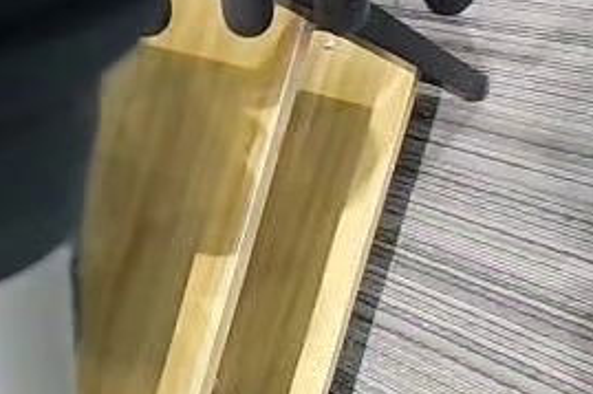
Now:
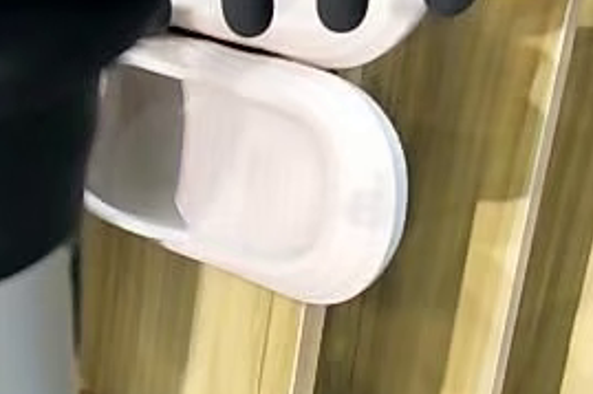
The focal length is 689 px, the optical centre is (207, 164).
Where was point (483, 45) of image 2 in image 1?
[216, 109]
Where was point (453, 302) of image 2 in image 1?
[165, 349]
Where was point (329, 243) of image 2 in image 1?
out of view
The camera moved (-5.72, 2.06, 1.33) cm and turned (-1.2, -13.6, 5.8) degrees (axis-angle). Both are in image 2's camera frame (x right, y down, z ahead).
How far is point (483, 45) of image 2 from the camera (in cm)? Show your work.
Same point in image 1: (216, 109)
Lens distortion: small
Corrected for the turn = (216, 109) rotated by (1.2, 13.6, -5.8) degrees = (376, 83)
Disparity in x = 376 − 483 = -107 px
Pixels from centre = 376 − 207 = 169 px
Depth = (focal length × move right − pixels from centre × move ahead) / disparity = (689 × (-5.72) − 169 × 1.33) / (-107) = (-3941.08 − 224.77) / (-107) = -4165.85 / (-107) = 38.9 cm
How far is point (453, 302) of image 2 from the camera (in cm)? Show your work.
Same point in image 1: (165, 349)
Lens distortion: small
Corrected for the turn = (165, 349) rotated by (1.2, 13.6, -5.8) degrees = (348, 332)
Disparity in x = 348 − 453 = -105 px
Pixels from centre = 348 − 207 = 141 px
Depth = (focal length × move right − pixels from centre × move ahead) / disparity = (689 × (-5.72) − 141 × 1.33) / (-105) = (-3941.08 − 187.53) / (-105) = -4128.61 / (-105) = 39.3 cm
